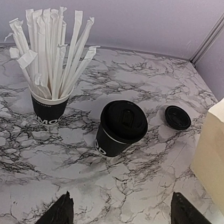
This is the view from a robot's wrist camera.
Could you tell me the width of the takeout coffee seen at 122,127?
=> 3.2 inches, roughly.
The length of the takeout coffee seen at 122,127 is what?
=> About 4.6 inches.
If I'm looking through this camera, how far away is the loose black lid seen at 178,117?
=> I'd say 21.2 inches.
